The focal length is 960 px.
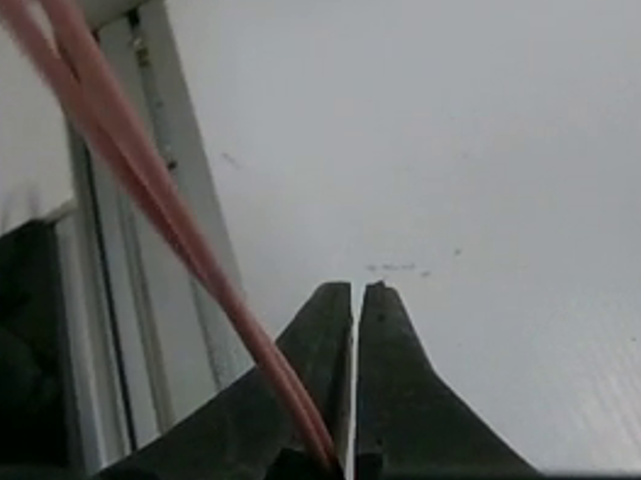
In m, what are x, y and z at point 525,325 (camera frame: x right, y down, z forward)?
(0.075, 0.031, 0.345)

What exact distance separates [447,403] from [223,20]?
0.463m

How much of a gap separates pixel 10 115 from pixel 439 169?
0.895ft

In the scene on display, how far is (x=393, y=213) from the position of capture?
40.2 centimetres

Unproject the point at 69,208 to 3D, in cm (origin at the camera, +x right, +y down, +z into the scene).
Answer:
(-12.4, -1.6, 48.8)

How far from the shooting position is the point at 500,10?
1.454 ft

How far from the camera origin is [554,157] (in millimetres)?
381

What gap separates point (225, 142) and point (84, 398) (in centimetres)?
13.9

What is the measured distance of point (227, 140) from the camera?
47.3 cm

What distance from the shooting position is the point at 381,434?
0.088 meters

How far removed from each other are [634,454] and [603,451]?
1.0cm

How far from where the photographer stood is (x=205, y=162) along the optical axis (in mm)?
482

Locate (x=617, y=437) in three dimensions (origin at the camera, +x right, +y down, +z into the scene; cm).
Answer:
(9.7, 6.4, 30.7)

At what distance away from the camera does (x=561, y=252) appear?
35.5 centimetres

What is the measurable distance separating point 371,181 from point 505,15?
4.12 inches

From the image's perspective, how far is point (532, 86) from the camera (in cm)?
40.7

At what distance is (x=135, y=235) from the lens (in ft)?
1.551
